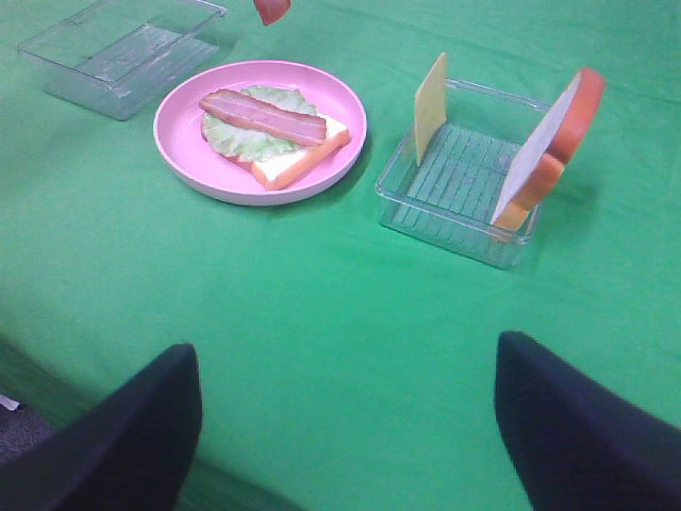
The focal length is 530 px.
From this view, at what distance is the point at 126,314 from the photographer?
40.7cm

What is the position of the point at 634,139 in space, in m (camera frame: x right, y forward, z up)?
(0.314, 0.575, 0.103)

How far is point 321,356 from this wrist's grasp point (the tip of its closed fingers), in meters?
0.276

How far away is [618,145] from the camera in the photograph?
567 millimetres

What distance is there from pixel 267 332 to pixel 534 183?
235mm

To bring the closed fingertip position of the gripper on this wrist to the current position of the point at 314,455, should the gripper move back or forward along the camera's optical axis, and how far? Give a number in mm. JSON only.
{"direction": "forward", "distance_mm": 224}

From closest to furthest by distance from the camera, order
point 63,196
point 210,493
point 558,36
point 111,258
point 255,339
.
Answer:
point 210,493 → point 255,339 → point 111,258 → point 63,196 → point 558,36

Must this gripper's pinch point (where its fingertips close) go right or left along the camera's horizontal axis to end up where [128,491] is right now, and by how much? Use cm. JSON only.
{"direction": "left", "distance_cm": 3.3}

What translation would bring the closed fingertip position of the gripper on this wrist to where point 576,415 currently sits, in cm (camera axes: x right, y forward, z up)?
(3.7, -3.5, 0.3)

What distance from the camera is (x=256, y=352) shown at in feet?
1.277

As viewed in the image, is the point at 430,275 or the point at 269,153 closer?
the point at 430,275

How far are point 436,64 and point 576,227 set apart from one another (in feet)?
0.660

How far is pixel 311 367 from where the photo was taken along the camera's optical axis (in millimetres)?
384

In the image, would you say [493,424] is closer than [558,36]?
Yes

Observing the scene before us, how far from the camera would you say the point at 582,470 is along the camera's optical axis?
84mm

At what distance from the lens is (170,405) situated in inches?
3.93

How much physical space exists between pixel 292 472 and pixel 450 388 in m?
0.123

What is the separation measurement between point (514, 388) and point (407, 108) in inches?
20.33

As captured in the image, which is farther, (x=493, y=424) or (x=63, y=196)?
(x=63, y=196)

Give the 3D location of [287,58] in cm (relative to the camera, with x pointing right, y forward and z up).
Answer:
(-6.5, 64.8, 21.6)

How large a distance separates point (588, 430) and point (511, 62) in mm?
657

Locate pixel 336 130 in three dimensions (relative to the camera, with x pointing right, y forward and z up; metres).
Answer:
(-0.004, 0.527, 0.105)

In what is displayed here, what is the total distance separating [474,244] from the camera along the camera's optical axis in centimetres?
45.6

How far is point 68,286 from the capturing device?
1.380ft

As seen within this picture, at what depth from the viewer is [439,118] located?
56.5cm

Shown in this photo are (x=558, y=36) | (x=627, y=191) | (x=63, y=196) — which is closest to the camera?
(x=63, y=196)

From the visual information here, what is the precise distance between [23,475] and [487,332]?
0.375 meters
